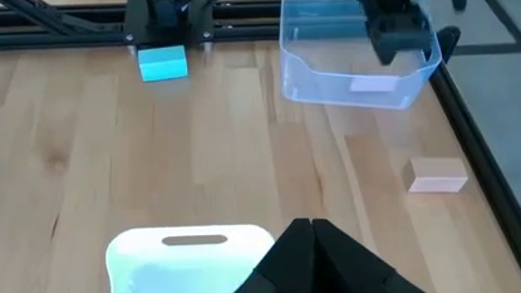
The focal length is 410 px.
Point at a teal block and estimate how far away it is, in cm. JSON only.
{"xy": [161, 62], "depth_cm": 53.9}
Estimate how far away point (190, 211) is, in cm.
44.7
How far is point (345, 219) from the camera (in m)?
0.451
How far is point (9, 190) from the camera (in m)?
0.451
